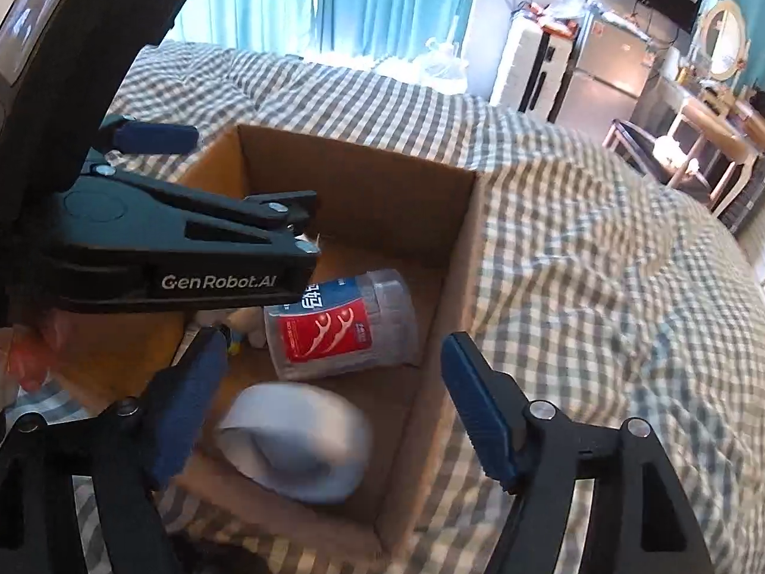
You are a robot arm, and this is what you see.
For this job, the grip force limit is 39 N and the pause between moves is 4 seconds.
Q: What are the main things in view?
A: Cardboard box, plastic container, white ring-shaped item, checkered bedspread, grippers, fridge, curtains, mirror
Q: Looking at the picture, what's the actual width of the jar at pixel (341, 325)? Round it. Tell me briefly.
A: Maybe 6cm.
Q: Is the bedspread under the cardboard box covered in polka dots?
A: No, the bedspread has a checkered pattern, not polka dots.
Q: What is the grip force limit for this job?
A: The grip force limit is 39 N.
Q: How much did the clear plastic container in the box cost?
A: Can't tell from the photo
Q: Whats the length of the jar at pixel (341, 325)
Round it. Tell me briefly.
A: Best guess, 9cm.
